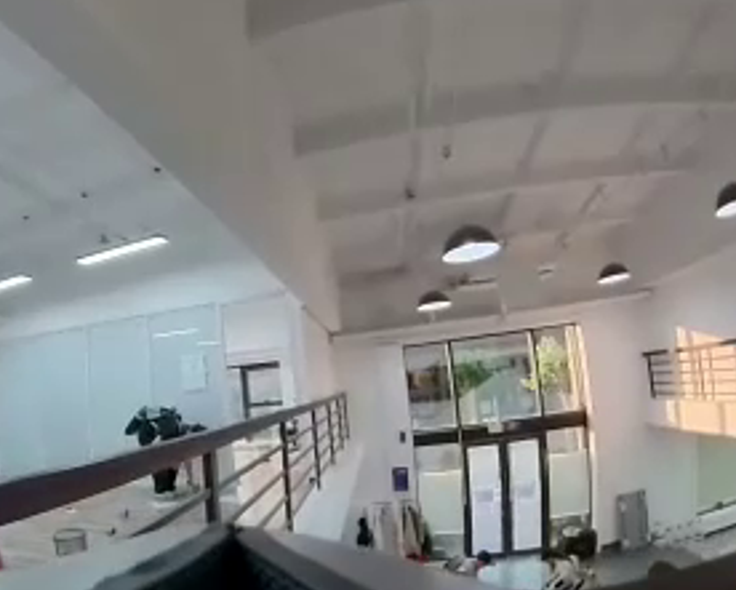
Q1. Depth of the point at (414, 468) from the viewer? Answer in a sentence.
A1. I'd say 7.21 meters.

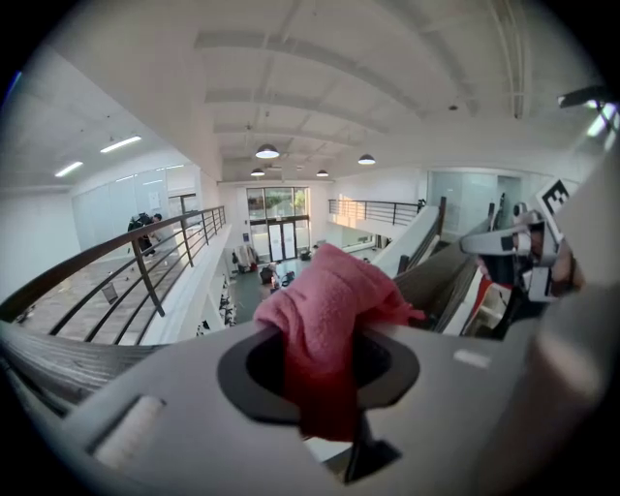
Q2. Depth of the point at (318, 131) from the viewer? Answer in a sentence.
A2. I'd say 4.39 meters.

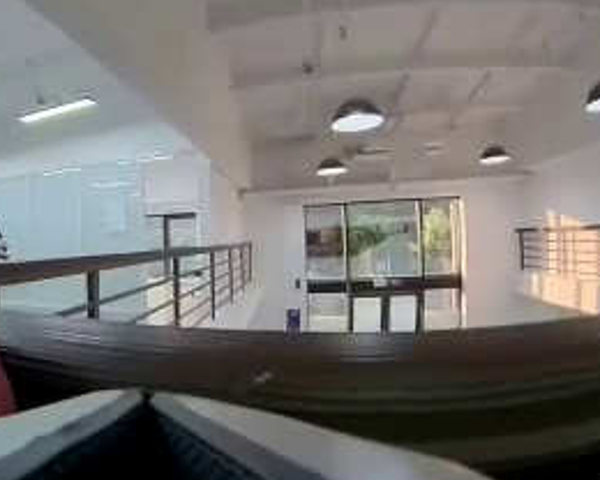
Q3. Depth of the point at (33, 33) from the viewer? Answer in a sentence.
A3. I'd say 2.79 meters.

